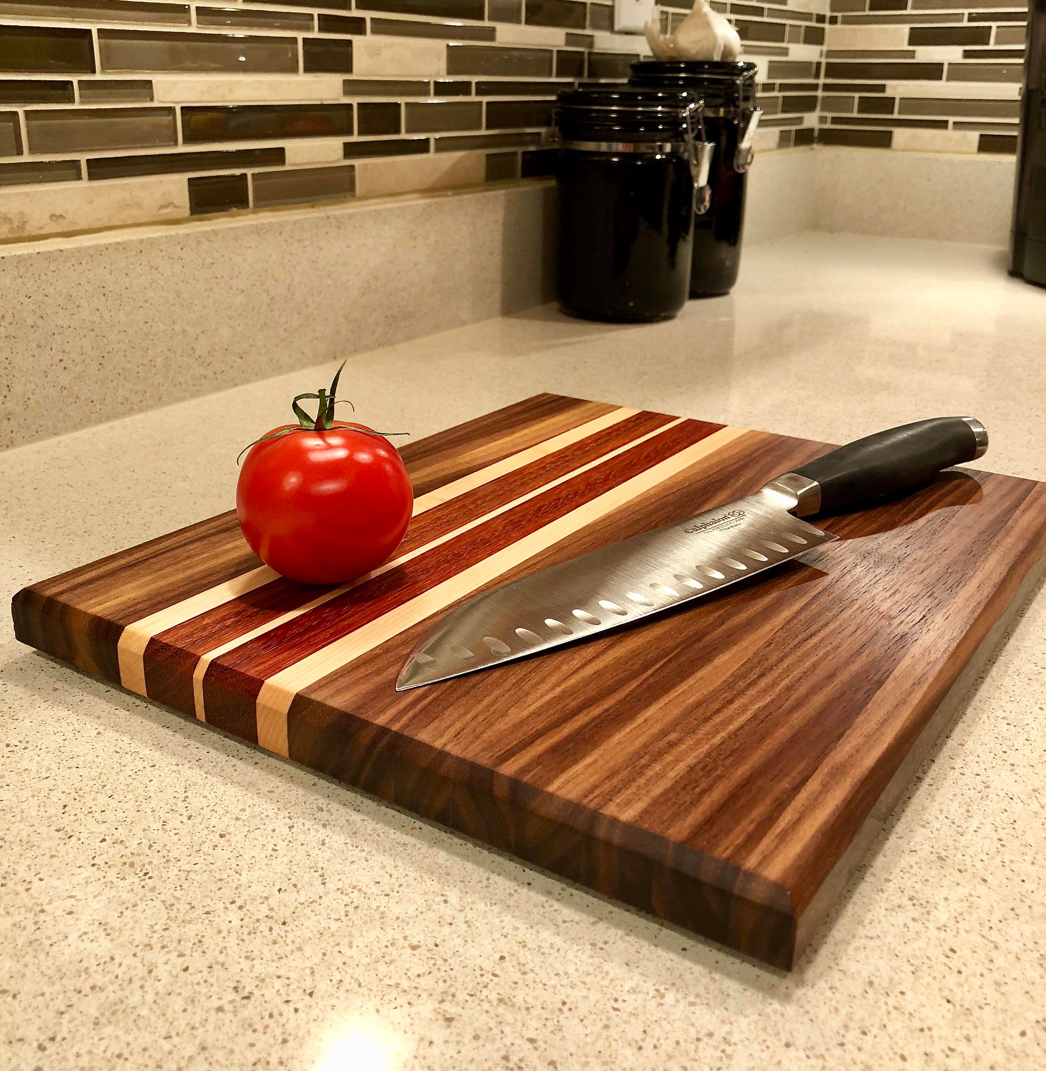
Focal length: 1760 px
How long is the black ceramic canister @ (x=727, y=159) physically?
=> 0.6ft
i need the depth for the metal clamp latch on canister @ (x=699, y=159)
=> 4.4ft
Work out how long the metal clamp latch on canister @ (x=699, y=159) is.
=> 0.3ft
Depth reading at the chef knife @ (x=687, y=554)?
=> 2.6ft
